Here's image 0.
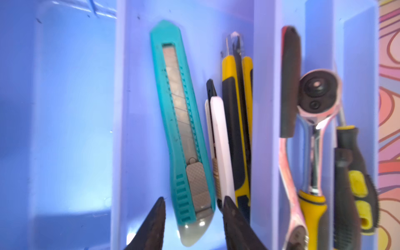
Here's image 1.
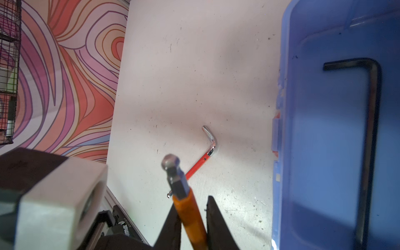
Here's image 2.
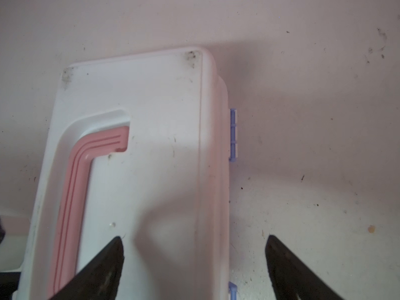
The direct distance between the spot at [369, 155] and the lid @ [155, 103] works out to 244 millimeters.
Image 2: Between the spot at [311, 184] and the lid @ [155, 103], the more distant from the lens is the spot at [311, 184].
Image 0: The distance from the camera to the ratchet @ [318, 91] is 97 millimeters.
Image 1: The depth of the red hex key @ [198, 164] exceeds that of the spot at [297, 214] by 97 millimeters.
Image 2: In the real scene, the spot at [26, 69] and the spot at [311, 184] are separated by 559 millimeters, point to point.
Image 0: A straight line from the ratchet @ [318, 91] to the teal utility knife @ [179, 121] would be 100 millimeters long.
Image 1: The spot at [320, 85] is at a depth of 176 millimeters.
